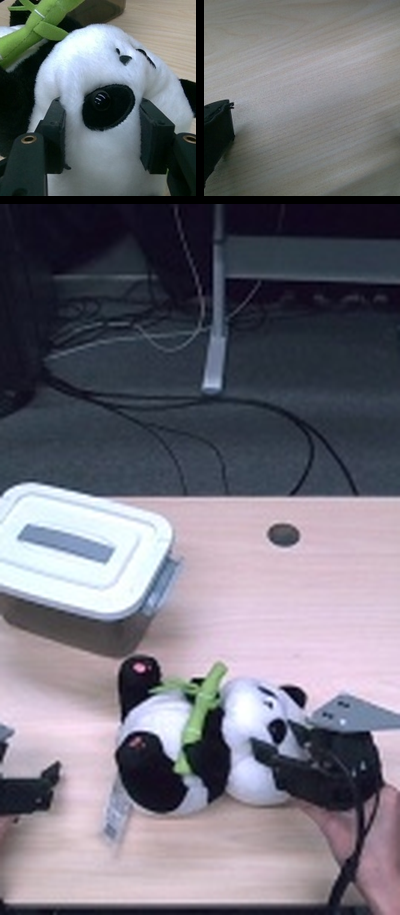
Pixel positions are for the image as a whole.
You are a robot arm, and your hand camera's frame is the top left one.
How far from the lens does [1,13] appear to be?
0.432 metres

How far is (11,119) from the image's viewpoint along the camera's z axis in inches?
4.46

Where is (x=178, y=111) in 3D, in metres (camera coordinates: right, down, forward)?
(0.046, 0.008, 0.105)

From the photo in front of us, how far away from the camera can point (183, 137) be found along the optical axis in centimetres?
6.9

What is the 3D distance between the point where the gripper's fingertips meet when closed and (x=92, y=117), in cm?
2.7

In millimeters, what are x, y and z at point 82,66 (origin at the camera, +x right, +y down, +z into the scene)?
(-8, -15, 84)

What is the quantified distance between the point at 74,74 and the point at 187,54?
0.216 metres

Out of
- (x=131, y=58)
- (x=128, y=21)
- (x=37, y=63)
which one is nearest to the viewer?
(x=131, y=58)

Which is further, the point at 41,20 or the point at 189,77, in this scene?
the point at 189,77

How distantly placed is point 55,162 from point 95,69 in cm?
4.5

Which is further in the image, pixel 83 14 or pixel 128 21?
pixel 128 21

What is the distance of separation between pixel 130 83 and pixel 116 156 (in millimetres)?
35

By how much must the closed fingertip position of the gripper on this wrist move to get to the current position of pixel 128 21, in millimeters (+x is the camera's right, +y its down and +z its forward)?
(54, -142, 207)

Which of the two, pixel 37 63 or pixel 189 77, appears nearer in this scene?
pixel 37 63

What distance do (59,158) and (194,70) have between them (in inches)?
8.49

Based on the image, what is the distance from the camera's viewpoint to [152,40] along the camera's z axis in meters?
0.277

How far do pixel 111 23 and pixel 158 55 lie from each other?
0.394 feet

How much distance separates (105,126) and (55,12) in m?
0.092

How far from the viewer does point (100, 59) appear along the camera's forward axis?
0.086 meters

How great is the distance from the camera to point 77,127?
0.274ft

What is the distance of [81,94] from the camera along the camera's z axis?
0.276ft

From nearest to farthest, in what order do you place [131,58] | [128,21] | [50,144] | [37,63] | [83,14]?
1. [50,144]
2. [131,58]
3. [37,63]
4. [83,14]
5. [128,21]

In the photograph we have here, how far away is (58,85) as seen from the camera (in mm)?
86

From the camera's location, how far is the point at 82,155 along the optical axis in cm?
8.3

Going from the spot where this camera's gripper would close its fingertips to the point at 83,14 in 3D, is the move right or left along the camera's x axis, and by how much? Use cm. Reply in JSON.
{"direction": "left", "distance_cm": 2.4}

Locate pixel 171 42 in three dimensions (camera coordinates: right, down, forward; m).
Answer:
(0.108, -0.082, 0.269)

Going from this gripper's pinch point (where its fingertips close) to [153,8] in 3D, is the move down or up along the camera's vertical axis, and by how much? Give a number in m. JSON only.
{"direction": "up", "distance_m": 0.173}
